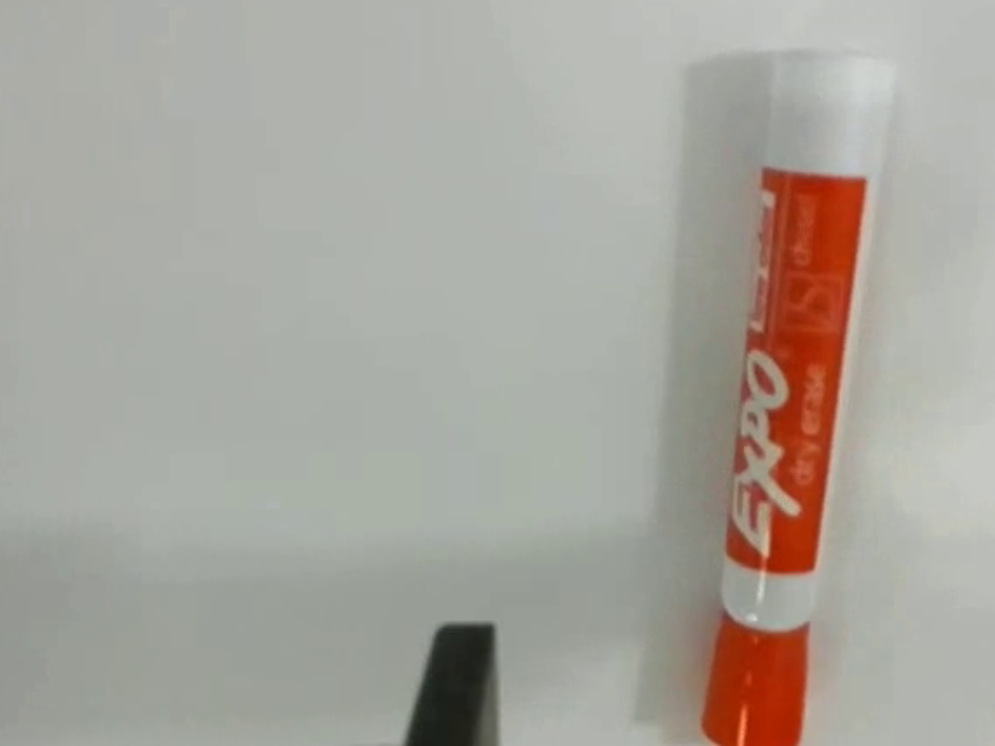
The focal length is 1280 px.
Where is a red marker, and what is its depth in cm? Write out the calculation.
Position in the image: (797, 368)
Opposite edges: (739, 406), (841, 418)
Apparent size = √((841 - 739)² + (418 - 406)²) = 103 px
Physical size ≈ 1.6 cm
Distance from the camera = focal length · physical size / apparent size = 1280 · 1.6 / 103 = 19.9 cm
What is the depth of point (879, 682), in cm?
23.8
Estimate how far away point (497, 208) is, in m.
0.207
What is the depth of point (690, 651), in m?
0.237
